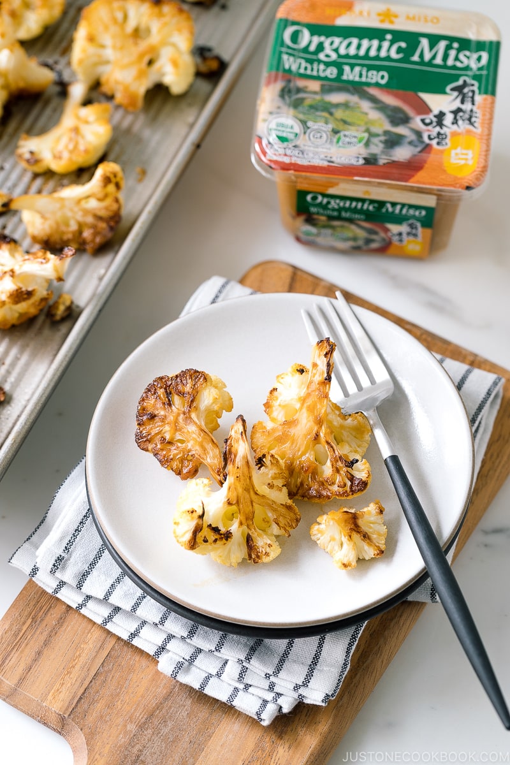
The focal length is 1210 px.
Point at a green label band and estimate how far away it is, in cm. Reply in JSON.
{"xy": [382, 57], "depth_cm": 64.4}
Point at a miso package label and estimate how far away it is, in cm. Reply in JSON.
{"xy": [366, 222], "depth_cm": 65.2}
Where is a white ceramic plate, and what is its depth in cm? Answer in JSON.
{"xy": [248, 382], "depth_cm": 58.8}
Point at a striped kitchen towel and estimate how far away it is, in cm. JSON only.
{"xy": [186, 640], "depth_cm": 55.8}
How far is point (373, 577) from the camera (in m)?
0.534
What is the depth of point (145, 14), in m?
0.696
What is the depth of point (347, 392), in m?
0.566
